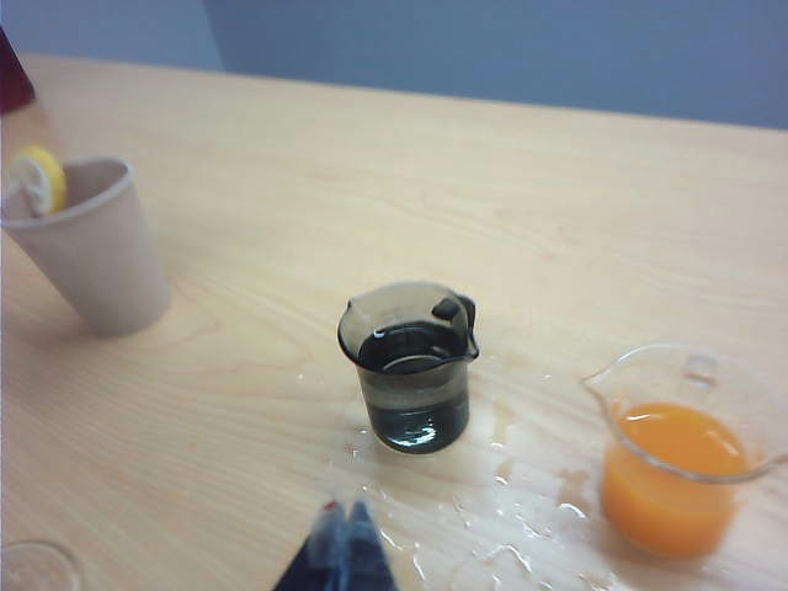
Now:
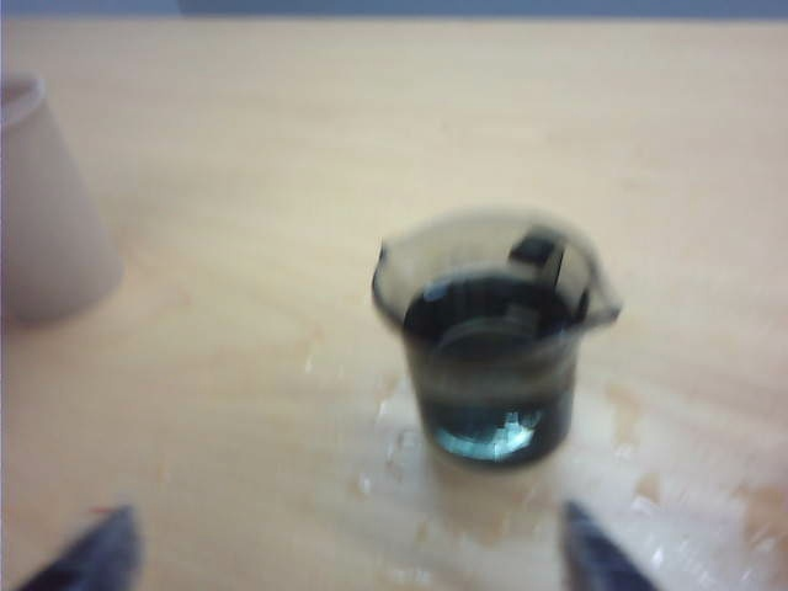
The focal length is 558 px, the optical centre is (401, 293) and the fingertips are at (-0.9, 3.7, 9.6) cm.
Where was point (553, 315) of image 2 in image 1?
[454, 354]
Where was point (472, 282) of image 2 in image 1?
[408, 329]
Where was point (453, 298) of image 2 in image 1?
[395, 340]
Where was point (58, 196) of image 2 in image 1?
[134, 246]
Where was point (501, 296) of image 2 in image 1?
[426, 339]
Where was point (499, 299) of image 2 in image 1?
[424, 342]
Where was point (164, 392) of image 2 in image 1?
[198, 391]
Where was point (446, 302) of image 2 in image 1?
[390, 342]
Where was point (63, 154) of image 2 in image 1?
[139, 215]
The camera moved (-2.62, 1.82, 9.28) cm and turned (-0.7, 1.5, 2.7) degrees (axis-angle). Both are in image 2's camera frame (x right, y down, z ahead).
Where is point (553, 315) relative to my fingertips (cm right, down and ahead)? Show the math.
Same point in image 1: (454, 354)
Lens distortion: small
Corrected for the turn = (454, 354) rotated by (0.7, -1.5, -2.7) degrees = (442, 345)
Disparity in x = 442 - 553 = -111 px
Pixels from centre = 442 - 401 = 41 px
Depth = (focal length × move right - pixels from centre × move ahead) / disparity = (558 × (-2.62) - 41 × 9.28) / (-111) = (-1461.96 - 380.48) / (-111) = -1842.44 / (-111) = 16.6 cm
Right of the camera = (x - centre x) × depth / focal length = (553 - 401) × 16.6 / 558 = 4.5 cm
Down from the camera = (y - centre y) × depth / focal length = (315 - 293) × 16.6 / 558 = 0.7 cm
Offset = (right, down, depth) - fingertips = (4.5, 0.7, 16.6) - (-0.9, 3.7, 9.6) = (5.4, -3.0, 7.0) cm
Would the fingertips close on that exact spot? no
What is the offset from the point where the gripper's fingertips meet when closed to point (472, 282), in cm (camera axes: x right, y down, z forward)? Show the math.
Same point in image 1: (408, 329)
Lens distortion: small
Corrected for the turn = (408, 329) rotated by (0.7, -1.5, -2.7) degrees = (395, 322)
Disparity in x = 395 - 472 = -77 px
Pixels from centre = 395 - 401 = -6 px
Depth = (focal length × move right - pixels from centre × move ahead) / disparity = (558 × (-2.62) - (-6) × 9.28) / (-77) = (-1461.96 - (-55.68)) / (-77) = -1406.28 / (-77) = 18.3 cm
Right of the camera = (x - centre x) × depth / focal length = (472 - 401) × 18.3 / 558 = 2.3 cm
Down from the camera = (y - centre y) × depth / focal length = (282 - 293) × 18.3 / 558 = -0.4 cm
Offset = (right, down, depth) - fingertips = (2.3, -0.4, 18.3) - (-0.9, 3.7, 9.6) = (3.2, -4.1, 8.7) cm
Would the fingertips close on that exact spot? no
